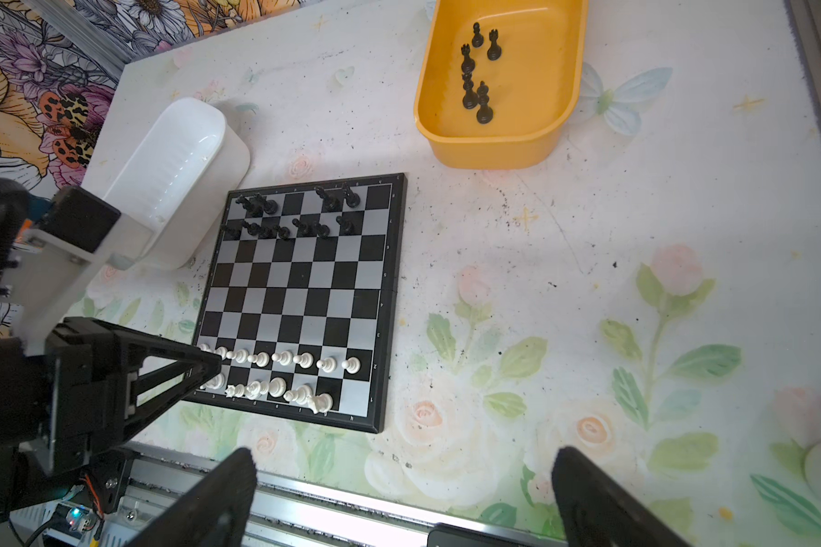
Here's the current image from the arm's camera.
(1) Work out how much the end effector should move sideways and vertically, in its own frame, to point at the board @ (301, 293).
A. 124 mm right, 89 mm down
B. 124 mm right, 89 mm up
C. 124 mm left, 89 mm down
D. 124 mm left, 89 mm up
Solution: C
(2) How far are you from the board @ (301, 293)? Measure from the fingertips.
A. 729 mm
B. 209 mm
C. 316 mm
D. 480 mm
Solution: C
